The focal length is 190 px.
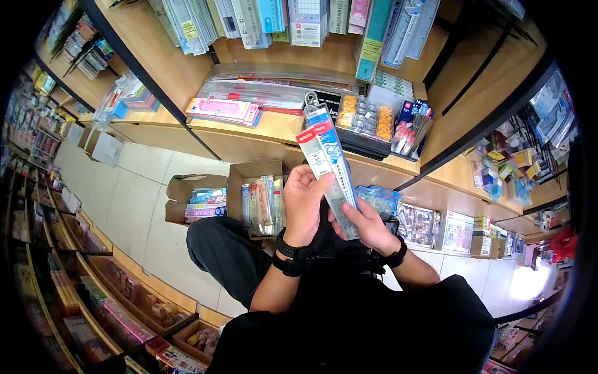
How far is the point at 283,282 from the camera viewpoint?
0.323 m

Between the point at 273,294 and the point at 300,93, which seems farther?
the point at 300,93

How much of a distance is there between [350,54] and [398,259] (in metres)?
0.630

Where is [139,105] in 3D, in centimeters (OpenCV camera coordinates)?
(-68.8, -36.3, 61.9)

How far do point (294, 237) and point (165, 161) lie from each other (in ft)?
3.774

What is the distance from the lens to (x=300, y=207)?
300 millimetres

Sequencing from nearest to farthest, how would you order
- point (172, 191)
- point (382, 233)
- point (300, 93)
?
point (382, 233) → point (300, 93) → point (172, 191)

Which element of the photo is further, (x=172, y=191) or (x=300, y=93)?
(x=172, y=191)

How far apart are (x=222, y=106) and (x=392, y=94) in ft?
1.789

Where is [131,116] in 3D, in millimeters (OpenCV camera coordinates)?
(-829, -355, 698)

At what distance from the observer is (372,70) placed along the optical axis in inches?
16.02

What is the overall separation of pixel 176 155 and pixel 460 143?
138.9 centimetres

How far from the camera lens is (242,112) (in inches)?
22.32

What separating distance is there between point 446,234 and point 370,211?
2.974 feet

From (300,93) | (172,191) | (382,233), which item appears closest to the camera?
(382,233)

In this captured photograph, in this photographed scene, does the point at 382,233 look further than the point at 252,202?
No

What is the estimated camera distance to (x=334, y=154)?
0.956 feet

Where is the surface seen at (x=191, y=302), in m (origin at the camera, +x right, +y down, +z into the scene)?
(-0.556, 0.662, 0.831)

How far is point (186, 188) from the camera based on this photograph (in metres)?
0.935

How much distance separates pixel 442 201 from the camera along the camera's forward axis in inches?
33.31

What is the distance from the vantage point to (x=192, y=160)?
1.069 m

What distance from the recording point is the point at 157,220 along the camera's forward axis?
38.02 inches

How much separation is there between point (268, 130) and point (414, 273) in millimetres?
577
